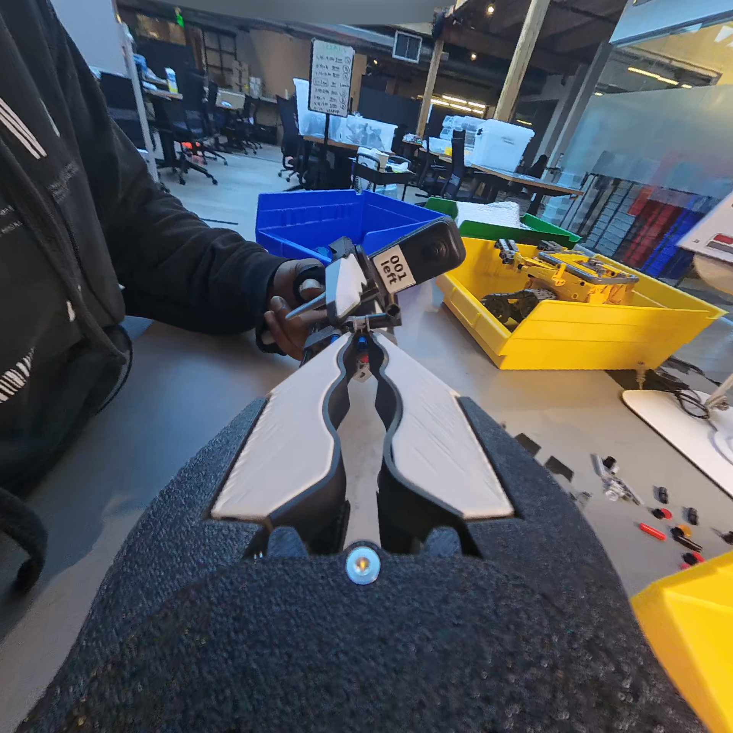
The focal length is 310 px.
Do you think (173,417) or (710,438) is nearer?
(173,417)

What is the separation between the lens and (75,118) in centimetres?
24.1

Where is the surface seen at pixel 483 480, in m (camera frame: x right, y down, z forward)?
(0.027, 0.026, 0.070)

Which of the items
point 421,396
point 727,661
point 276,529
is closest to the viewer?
point 276,529

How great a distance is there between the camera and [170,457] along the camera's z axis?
0.224 metres

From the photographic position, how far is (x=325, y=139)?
204.4 centimetres

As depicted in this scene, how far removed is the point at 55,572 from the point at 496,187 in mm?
4067

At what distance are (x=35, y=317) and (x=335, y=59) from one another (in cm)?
238.3

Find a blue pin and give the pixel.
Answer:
[362,342]

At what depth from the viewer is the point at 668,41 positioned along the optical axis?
12.041ft

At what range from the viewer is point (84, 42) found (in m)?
1.868

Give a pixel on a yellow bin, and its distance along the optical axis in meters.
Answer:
[594,341], 0.375 meters

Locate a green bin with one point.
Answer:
[496, 230]

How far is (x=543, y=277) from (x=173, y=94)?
436.6cm

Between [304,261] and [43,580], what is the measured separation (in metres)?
0.256

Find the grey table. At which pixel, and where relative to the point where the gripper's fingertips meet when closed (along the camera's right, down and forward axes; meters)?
(198, 396), offset (-0.149, 0.041, 0.120)

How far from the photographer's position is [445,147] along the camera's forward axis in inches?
166.51

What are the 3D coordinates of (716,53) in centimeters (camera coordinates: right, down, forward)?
(385.0, -344.7, 338.8)

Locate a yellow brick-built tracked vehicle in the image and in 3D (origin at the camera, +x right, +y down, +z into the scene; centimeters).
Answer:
(563,277), at (24.5, -11.0, 38.2)

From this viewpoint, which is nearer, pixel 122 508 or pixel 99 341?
pixel 122 508

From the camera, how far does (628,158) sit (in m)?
4.111

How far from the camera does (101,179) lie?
272mm

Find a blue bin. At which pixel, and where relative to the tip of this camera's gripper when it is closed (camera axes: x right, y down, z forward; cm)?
(317, 222), offset (-9.5, -26.4, 44.1)
